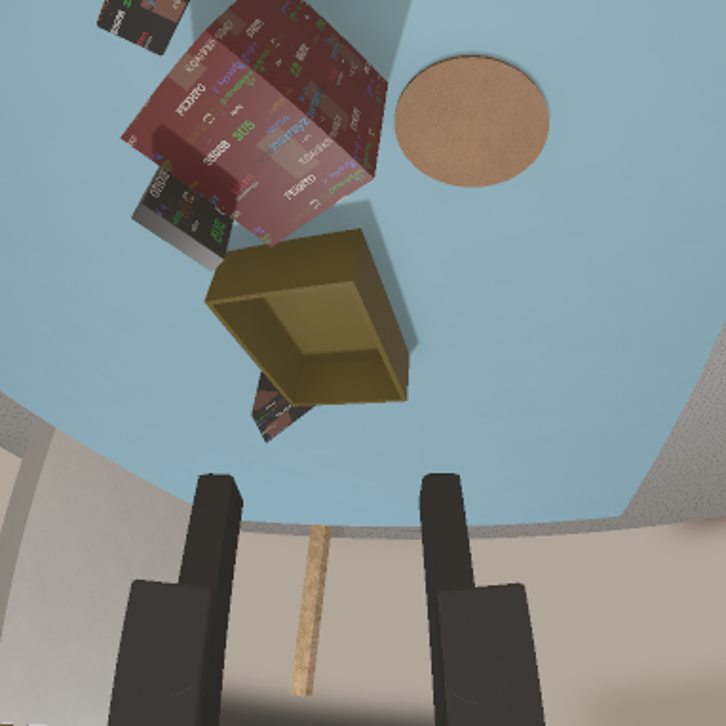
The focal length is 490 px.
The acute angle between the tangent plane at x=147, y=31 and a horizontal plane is 0 deg.
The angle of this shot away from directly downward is 59 deg.
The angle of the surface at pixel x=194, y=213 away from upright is 13 deg.
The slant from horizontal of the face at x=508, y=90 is 0 deg.
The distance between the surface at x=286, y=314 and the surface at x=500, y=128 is 10.9 in.
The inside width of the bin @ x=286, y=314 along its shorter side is 4.7 in.
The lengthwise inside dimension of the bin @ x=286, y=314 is 7.0 in.
